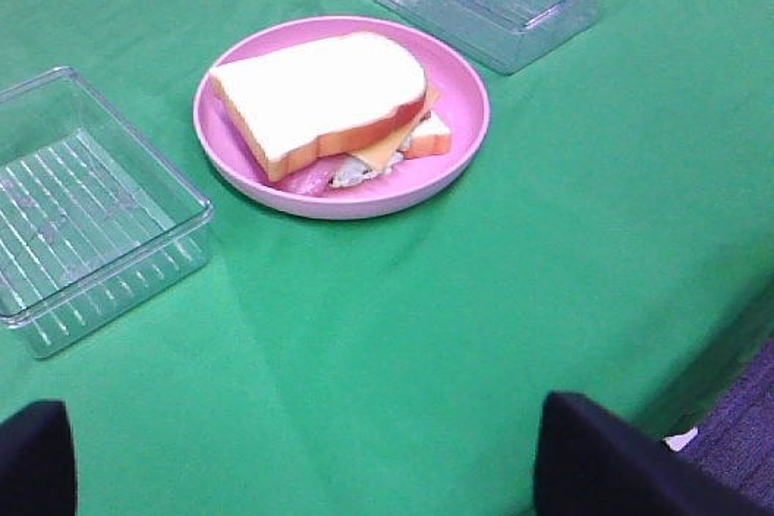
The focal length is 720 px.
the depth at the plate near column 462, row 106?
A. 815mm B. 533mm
B. 533mm
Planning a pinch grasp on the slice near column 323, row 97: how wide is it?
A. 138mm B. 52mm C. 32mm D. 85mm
A. 138mm
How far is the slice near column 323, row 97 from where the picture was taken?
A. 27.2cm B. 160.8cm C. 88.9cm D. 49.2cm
D. 49.2cm
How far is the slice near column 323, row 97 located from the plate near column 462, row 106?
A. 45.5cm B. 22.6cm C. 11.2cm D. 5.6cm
C. 11.2cm
